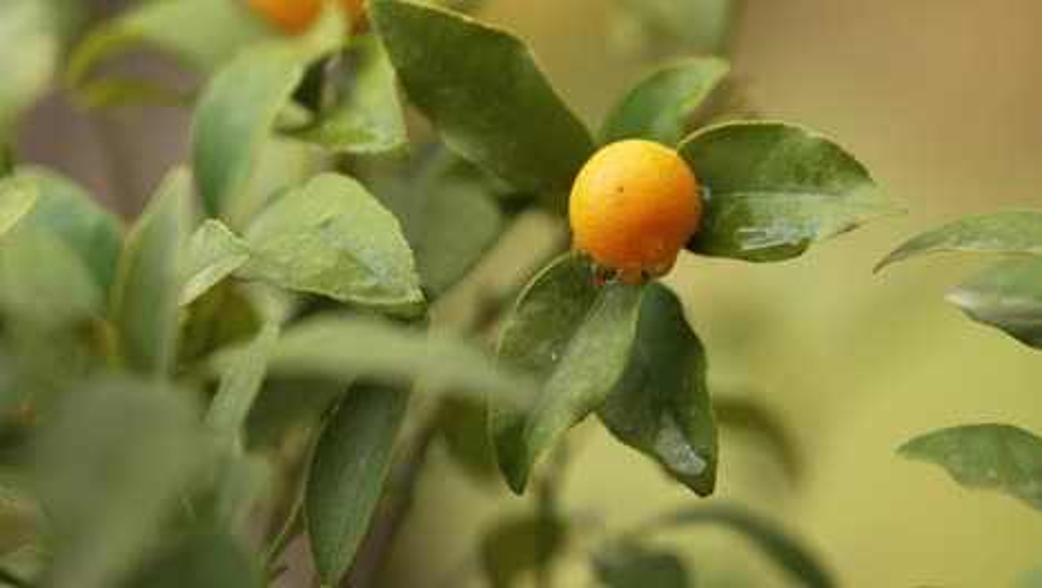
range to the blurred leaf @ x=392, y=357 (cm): 32.2
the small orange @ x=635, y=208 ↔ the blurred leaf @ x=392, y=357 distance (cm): 10.6
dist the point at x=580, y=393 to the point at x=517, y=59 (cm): 7.8
